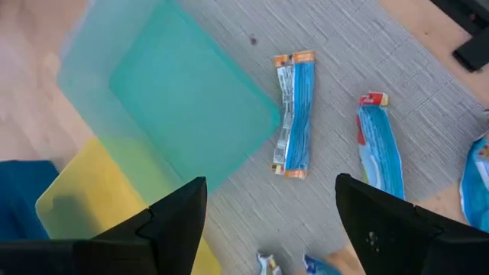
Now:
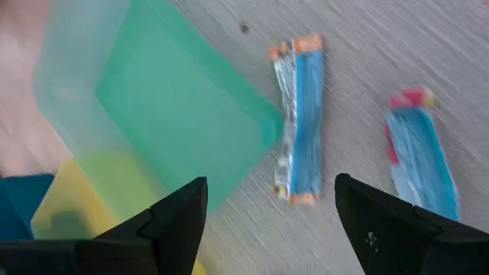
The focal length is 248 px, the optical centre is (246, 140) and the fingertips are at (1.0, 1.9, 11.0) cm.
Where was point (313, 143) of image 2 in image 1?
[304, 130]
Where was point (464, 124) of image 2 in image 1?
[406, 119]
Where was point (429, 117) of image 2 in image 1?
[385, 113]
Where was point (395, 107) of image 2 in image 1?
[362, 105]
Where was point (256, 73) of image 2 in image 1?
[261, 75]
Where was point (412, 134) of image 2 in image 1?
[374, 124]
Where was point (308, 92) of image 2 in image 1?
[302, 92]
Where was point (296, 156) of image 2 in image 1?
[291, 140]
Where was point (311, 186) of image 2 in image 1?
[301, 164]
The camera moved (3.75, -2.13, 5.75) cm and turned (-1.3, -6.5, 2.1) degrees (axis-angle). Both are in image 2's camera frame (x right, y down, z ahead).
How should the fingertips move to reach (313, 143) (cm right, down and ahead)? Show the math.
In image 1: (304, 130)
Lens distortion: small
Corrected for the turn = (304, 130) rotated by (1.3, 6.5, -2.1) degrees = (334, 121)
Shift in y = 121 - 143 = -22 px
Pixels from centre = 121 - 140 = -19 px
Depth = (focal length * move down - pixels from centre * move ahead) / shift = (248 * (-2.13) - (-19) * 5.75) / (-22) = (-528.24 - (-109.25)) / (-22) = -418.99 / (-22) = 19.0 cm
Right of the camera = (x - centre x) * depth / focal length = (313 - 246) * 19.0 / 248 = 5.1 cm
Down from the camera = (y - centre y) * depth / focal length = (143 - 140) * 19.0 / 248 = 0.2 cm
From the fingertips = (right, down, depth) - fingertips = (5.1, 0.2, 19.0) - (1.0, 1.9, 11.0) = (4.1, -1.7, 8.0) cm
If I closed now, would that point be between the fingertips? no
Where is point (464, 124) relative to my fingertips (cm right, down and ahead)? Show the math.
In image 1: (406, 119)
Lens distortion: small
Corrected for the turn = (406, 119) rotated by (1.3, 6.5, -2.1) degrees = (449, 104)
Shift in y = 104 - 124 = -20 px
Pixels from centre = 104 - 140 = -36 px
Depth = (focal length * move down - pixels from centre * move ahead) / shift = (248 * (-2.13) - (-36) * 5.75) / (-20) = (-528.24 - (-207)) / (-20) = -321.24 / (-20) = 16.1 cm
Right of the camera ≈ 14.3 cm
Down from the camera ≈ -1.1 cm
From the fingertips = (right, down, depth) - fingertips = (14.3, -1.1, 16.1) - (1.0, 1.9, 11.0) = (13.3, -3.0, 5.1) cm
If I closed now, would that point be between the fingertips? no
